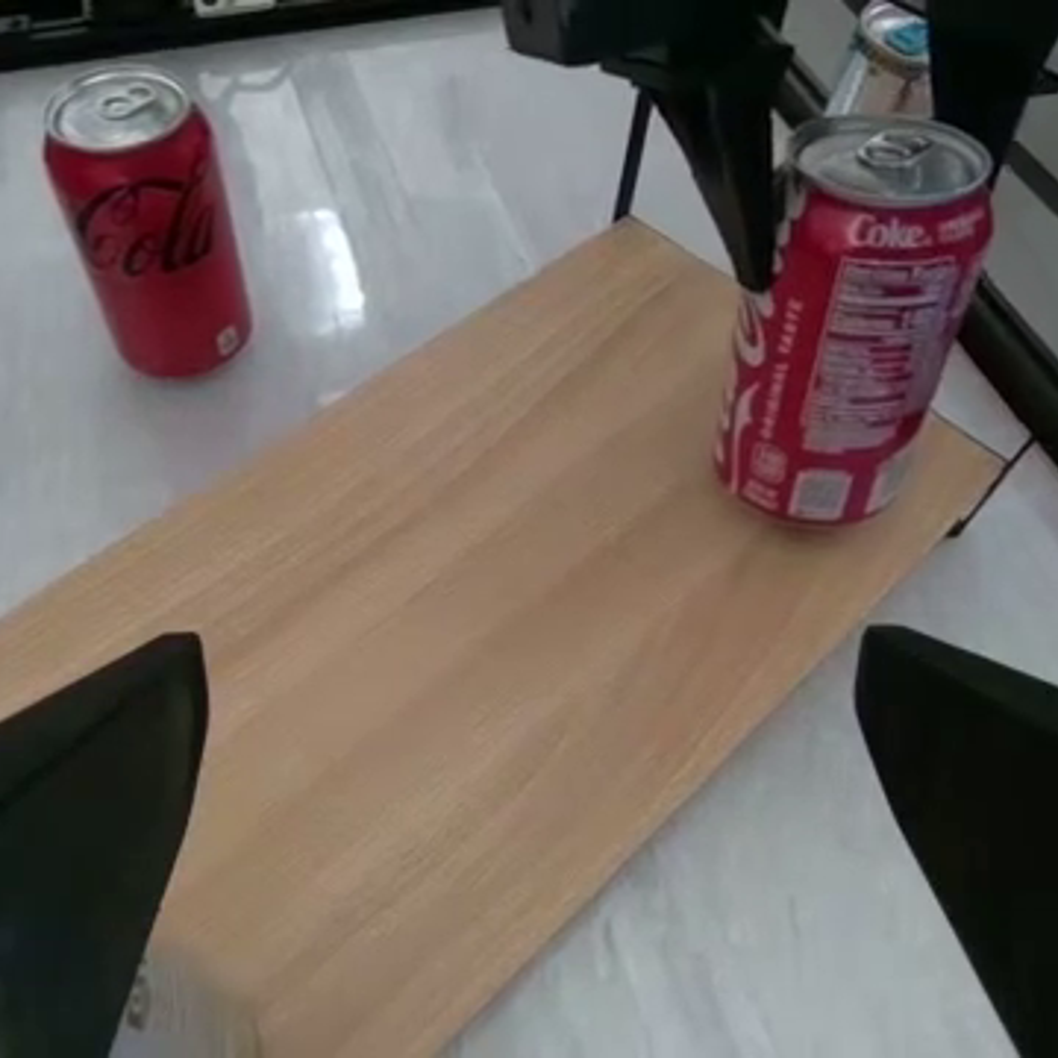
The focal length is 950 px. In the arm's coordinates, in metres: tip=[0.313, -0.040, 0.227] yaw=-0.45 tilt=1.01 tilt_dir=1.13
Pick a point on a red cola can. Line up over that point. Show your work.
Red cola can: at (880, 195)
Where the gripper would land: (481, 1017)
Offset right in the image ≈ 0.111 m
Offset up in the image ≈ 0.180 m
Image right, in the arm's axes = (cos(yaw), sin(yaw)) = (cos(-0.45), sin(-0.45)) = (0.900, -0.435)
Image up, in the arm's axes = (-sin(yaw), cos(yaw)) = (0.435, 0.900)
Move = offset right × image right + offset up × image up = 0.111 × (0.900, -0.435) + 0.180 × (0.435, 0.900) = (0.178, 0.114) m
Target = tip + move = (0.313, -0.040) + (0.178, 0.114) = (0.491, 0.074) m
Distance to move = √(0.178² + 0.114²) = 0.211 m
Already lined up (within 0.02 m)? 0.211 ≥ 0.02, so no
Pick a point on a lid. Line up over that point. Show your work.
Lid: at (124, 104)
Where the gripper would land: (481, 1017)
Offset right in the image ≈ -0.131 m
Offset up in the image ≈ 0.296 m
Image right, in the arm's axes = (cos(yaw), sin(yaw)) = (cos(-0.45), sin(-0.45)) = (0.900, -0.435)
Image up, in the arm's axes = (-sin(yaw), cos(yaw)) = (0.435, 0.900)
Move = offset right × image right + offset up × image up = -0.131 × (0.900, -0.435) + 0.296 × (0.435, 0.900) = (0.011, 0.323) m
Target = tip + move = (0.313, -0.040) + (0.011, 0.323) = (0.324, 0.283) m
Distance to move = √(0.011² + 0.323²) = 0.323 m
Already lined up (within 0.02 m)? 0.323 ≥ 0.02, so no
